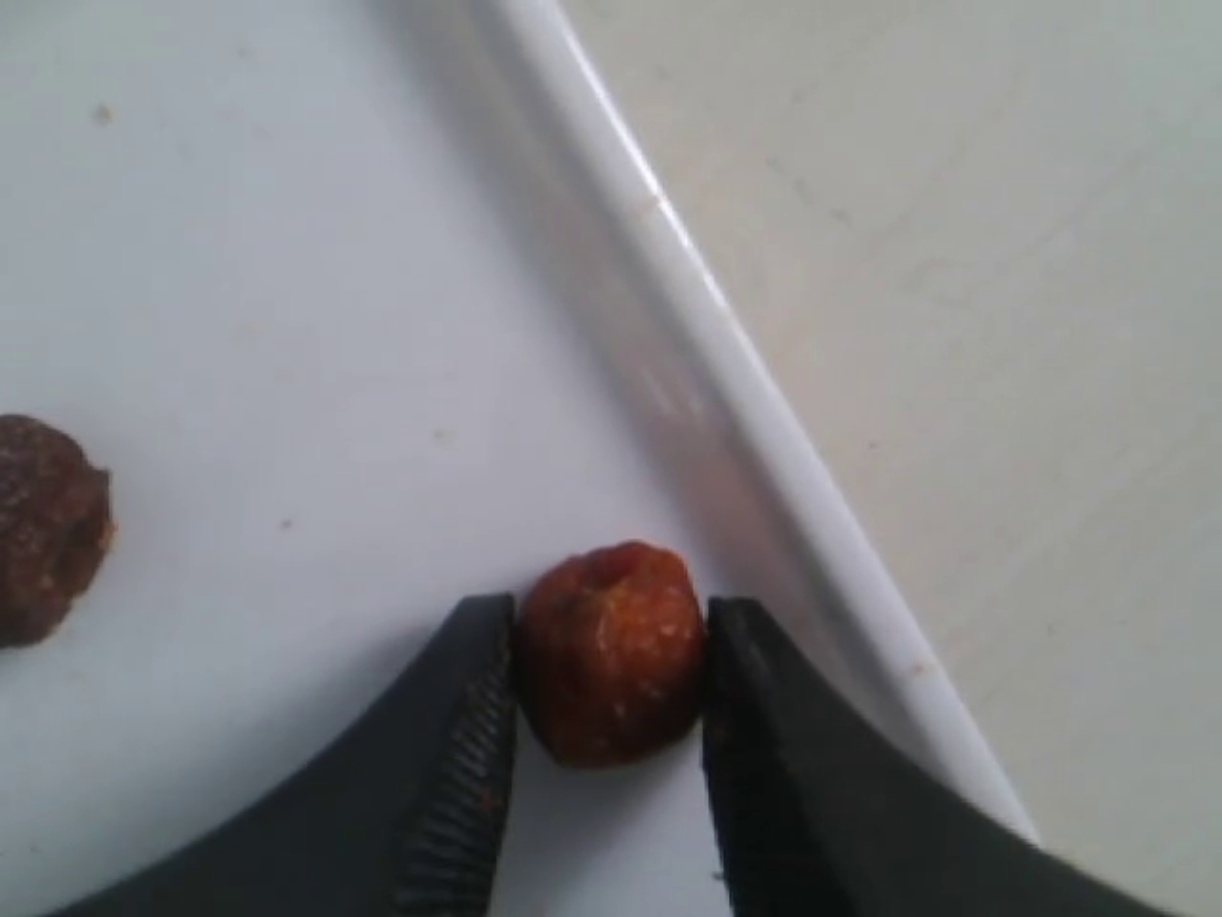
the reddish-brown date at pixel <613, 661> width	2.2 centimetres
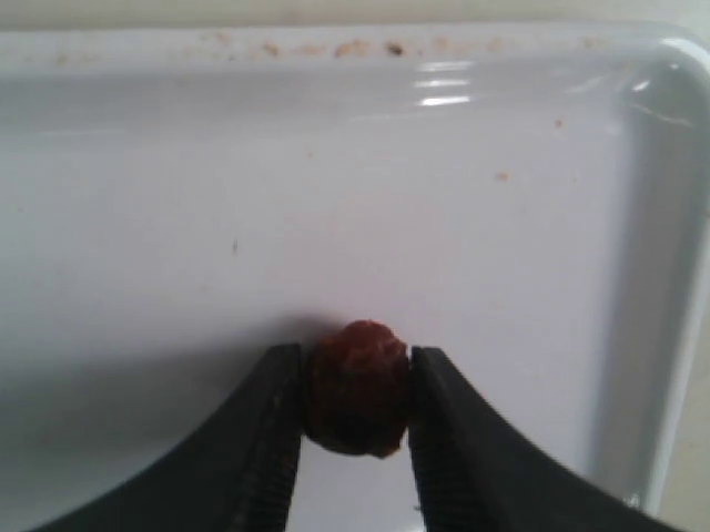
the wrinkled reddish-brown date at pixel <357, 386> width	2.0 centimetres
